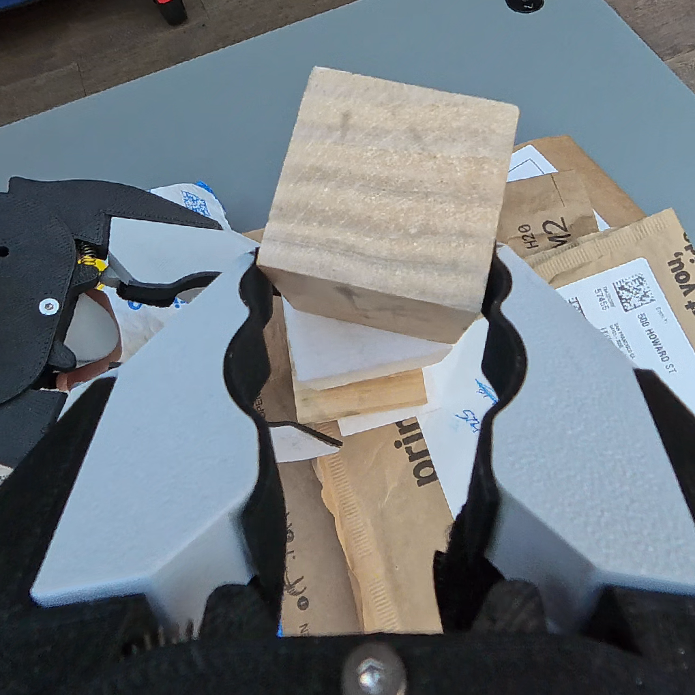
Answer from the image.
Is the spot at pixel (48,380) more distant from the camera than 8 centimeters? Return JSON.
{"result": true}
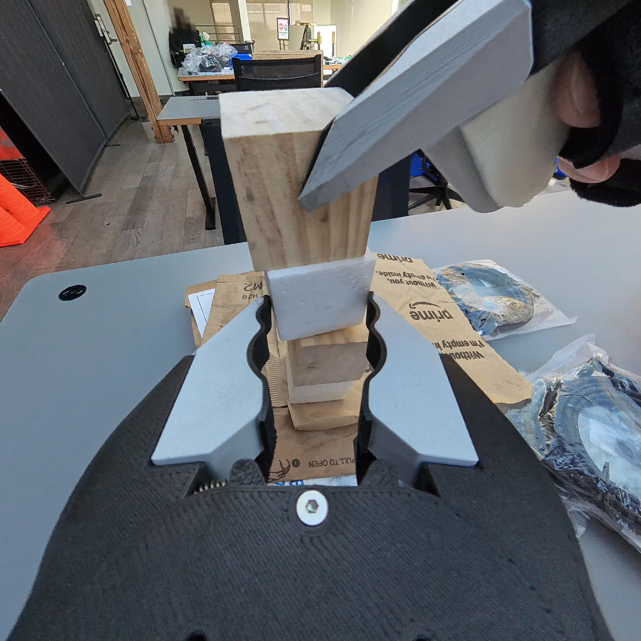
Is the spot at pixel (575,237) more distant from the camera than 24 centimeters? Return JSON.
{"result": true}
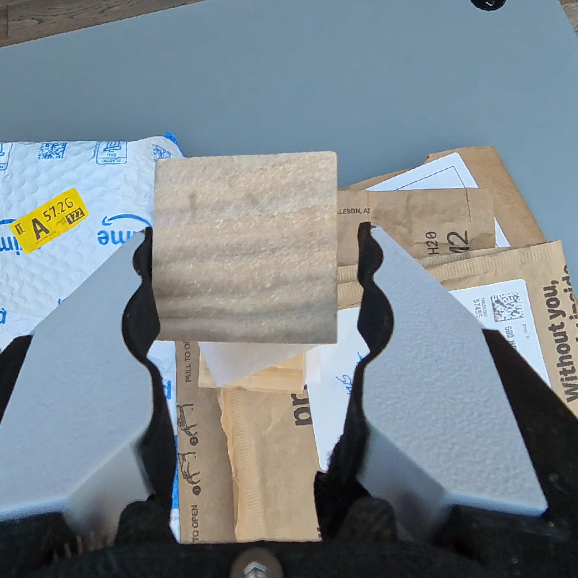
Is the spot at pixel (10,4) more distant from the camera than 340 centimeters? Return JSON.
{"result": false}
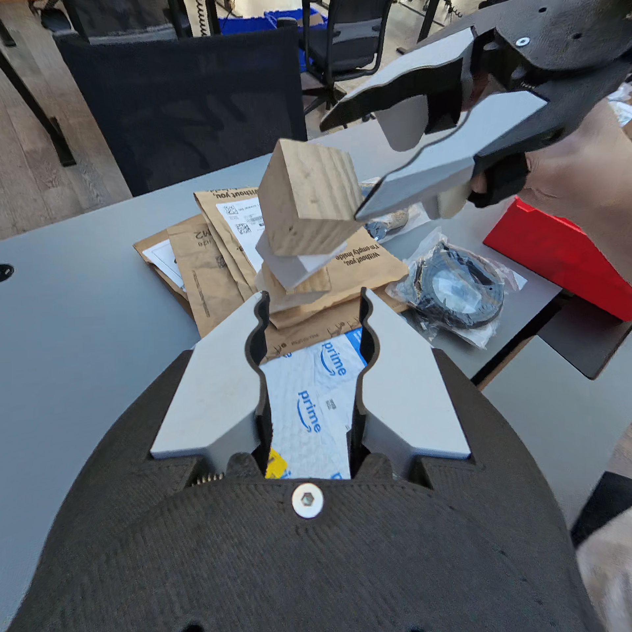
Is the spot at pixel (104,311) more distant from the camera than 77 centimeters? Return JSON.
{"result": false}
